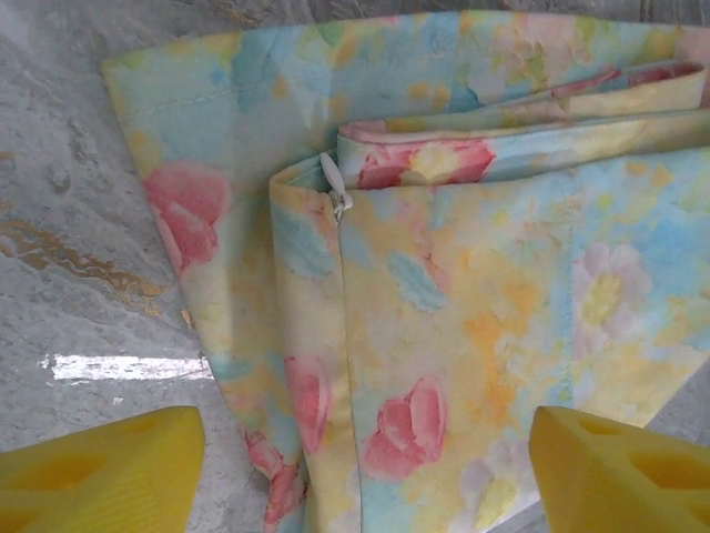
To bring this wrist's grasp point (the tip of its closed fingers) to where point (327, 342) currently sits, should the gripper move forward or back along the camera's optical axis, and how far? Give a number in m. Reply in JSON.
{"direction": "forward", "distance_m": 0.031}

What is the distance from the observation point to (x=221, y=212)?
4.79 inches

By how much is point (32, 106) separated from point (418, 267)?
0.356ft

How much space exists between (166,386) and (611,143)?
0.178 m

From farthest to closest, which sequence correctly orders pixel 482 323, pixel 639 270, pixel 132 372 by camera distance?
pixel 639 270 → pixel 482 323 → pixel 132 372

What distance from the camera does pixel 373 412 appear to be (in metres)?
0.131

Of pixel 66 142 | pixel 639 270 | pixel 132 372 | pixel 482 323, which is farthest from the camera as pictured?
pixel 639 270

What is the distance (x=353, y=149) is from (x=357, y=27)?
0.117 feet

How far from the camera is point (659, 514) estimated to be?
55 millimetres

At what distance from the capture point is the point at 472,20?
0.133 m

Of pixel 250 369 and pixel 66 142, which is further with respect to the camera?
pixel 250 369

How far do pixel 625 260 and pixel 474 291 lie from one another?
7.5cm

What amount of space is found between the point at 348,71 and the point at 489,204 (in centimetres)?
6.2

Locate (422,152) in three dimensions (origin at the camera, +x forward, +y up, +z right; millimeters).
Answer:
(128, 34, 18)

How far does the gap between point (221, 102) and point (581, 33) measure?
0.129 metres

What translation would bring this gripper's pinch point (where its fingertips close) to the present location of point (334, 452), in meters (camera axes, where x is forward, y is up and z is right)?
(0.035, -0.020, -0.009)

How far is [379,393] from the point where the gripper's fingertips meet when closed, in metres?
0.039

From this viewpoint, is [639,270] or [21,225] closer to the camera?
[21,225]

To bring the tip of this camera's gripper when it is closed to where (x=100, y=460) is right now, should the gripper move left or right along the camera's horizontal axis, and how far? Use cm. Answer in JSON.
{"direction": "left", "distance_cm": 4.3}

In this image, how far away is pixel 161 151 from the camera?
11.4 cm

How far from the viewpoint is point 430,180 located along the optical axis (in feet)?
0.443

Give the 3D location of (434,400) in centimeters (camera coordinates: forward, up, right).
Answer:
(14.1, -4.3, 2.4)

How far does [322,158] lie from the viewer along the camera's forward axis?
0.394ft

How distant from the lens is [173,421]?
0.081 m

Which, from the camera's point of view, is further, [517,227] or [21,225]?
[517,227]

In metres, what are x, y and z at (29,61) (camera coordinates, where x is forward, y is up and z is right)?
(0.100, 0.048, -0.077)

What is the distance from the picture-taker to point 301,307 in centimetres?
12.1
